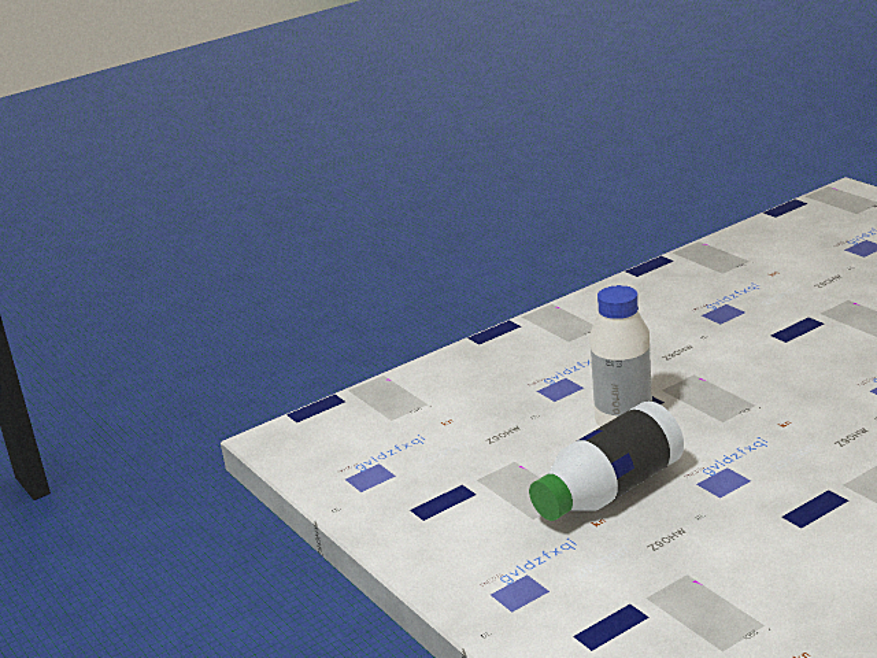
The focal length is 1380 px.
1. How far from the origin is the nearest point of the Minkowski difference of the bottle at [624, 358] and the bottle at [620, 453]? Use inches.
approx. 0.9 inches
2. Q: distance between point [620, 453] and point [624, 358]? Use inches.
approx. 3.8 inches
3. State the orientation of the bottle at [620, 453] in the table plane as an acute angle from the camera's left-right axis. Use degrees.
approx. 40 deg
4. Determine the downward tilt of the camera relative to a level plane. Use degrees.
approx. 27 deg
